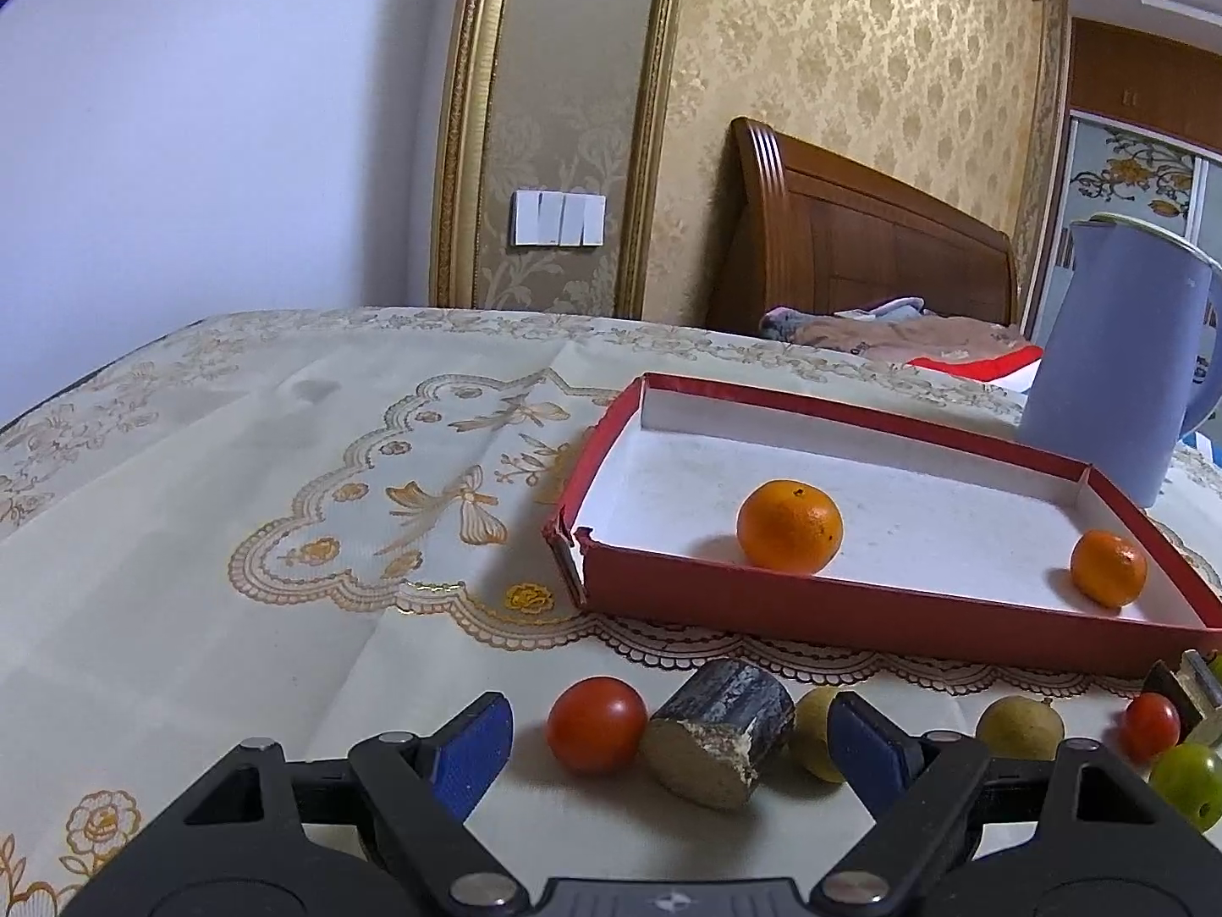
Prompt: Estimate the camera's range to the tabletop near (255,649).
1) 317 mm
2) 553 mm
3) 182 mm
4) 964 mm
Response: 3

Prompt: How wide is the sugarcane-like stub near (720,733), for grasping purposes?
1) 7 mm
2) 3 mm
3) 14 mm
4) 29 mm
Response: 4

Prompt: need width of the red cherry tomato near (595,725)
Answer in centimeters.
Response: 2.5 cm

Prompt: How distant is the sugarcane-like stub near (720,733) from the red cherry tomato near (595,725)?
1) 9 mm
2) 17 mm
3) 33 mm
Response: 3

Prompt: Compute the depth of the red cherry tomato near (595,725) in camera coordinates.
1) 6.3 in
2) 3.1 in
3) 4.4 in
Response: 1

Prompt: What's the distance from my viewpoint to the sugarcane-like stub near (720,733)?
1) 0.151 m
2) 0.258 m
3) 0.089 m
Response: 1

